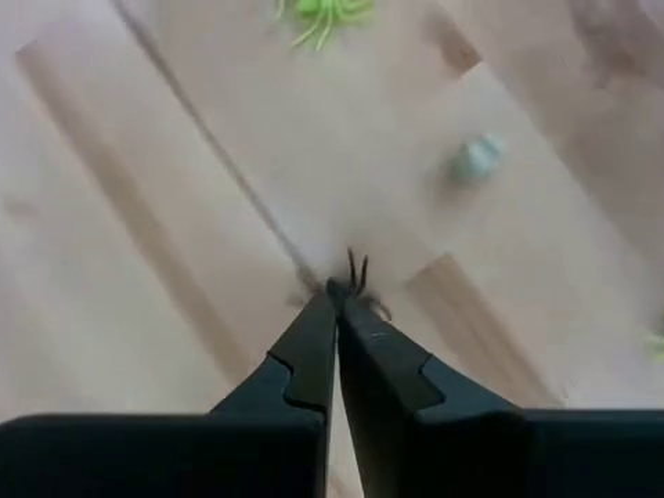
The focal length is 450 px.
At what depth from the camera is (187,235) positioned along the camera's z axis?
15.7 cm

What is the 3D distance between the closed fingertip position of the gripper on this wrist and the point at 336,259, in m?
0.045

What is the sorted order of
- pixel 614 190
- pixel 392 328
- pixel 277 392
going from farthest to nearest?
1. pixel 614 190
2. pixel 392 328
3. pixel 277 392

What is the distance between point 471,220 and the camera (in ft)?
0.484

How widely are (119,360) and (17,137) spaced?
0.308 ft

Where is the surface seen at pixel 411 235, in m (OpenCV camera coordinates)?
(0.026, -0.004, 0.150)

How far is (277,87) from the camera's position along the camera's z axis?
152mm

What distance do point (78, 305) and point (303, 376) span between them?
13.2 centimetres

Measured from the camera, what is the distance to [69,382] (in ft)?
0.539

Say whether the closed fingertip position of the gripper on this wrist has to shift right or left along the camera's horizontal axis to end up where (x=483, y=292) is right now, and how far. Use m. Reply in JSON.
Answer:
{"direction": "right", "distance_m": 0.046}

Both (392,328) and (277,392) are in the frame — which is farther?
(392,328)

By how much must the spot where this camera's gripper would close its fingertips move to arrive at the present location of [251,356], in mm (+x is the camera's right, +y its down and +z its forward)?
(-31, 20, 47)

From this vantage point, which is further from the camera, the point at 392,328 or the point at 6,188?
the point at 6,188

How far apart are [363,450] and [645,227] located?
115 mm

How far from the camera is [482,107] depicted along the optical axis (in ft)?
0.478

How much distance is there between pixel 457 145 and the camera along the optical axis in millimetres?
147

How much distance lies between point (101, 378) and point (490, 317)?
140mm

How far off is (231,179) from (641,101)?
13.1cm

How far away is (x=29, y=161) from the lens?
6.40 inches

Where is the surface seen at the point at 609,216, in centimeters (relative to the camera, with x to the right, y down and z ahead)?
(8.5, -1.0, 14.3)

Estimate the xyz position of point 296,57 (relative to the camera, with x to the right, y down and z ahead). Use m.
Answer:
(-0.012, -0.065, 0.151)

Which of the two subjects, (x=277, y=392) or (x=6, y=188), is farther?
(x=6, y=188)

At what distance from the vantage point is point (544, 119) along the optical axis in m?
0.144

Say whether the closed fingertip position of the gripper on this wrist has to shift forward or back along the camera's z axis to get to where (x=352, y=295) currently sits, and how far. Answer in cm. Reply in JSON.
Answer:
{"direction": "forward", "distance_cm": 4.3}

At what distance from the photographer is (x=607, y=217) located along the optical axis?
14.3 cm

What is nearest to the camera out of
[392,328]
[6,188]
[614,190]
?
[392,328]

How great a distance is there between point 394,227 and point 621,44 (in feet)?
0.286
